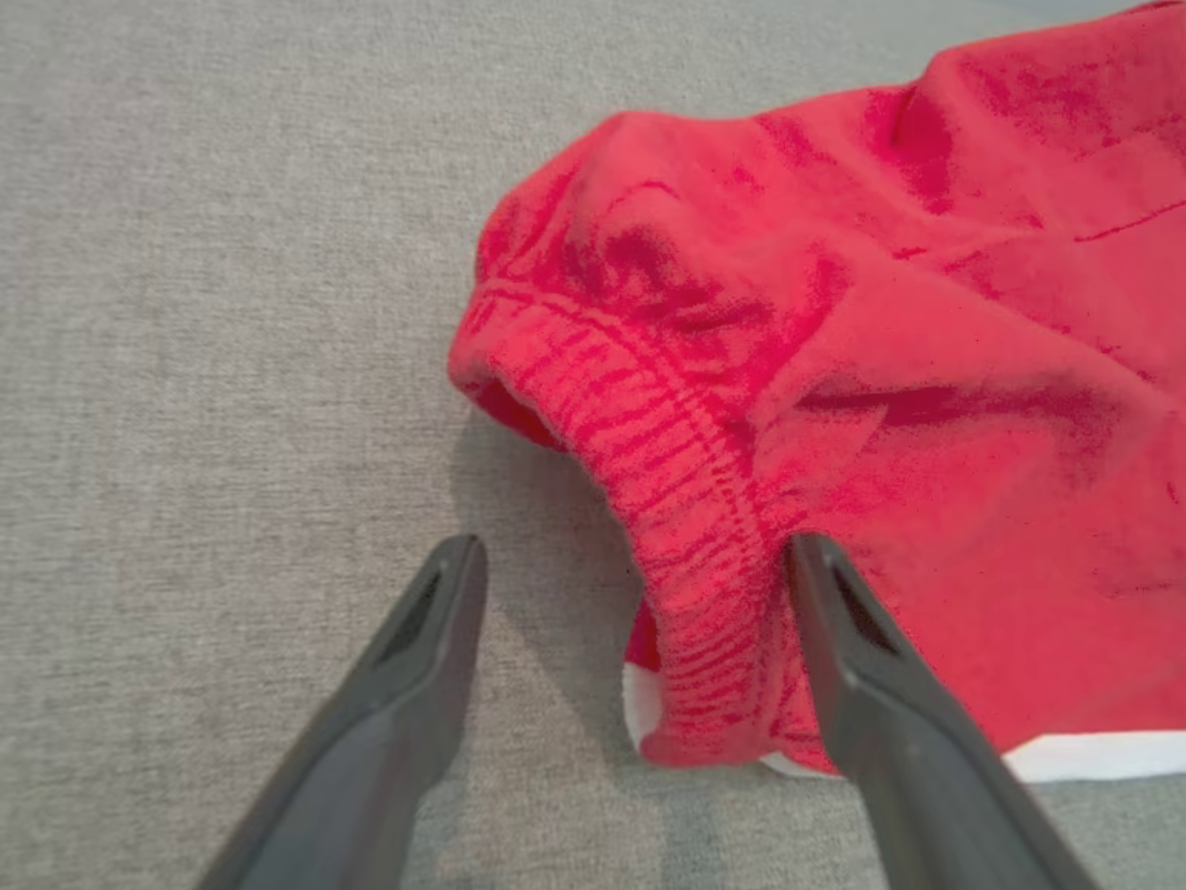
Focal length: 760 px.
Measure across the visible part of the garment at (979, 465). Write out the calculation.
True size ≈ 16.8 cm
Opposite edges: (900, 87), (1046, 782)
Apparent size = √((1046 - 900)² + (782 - 87)²) = 710 px
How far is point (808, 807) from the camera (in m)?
0.158
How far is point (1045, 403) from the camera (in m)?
0.140
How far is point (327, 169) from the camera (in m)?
0.192
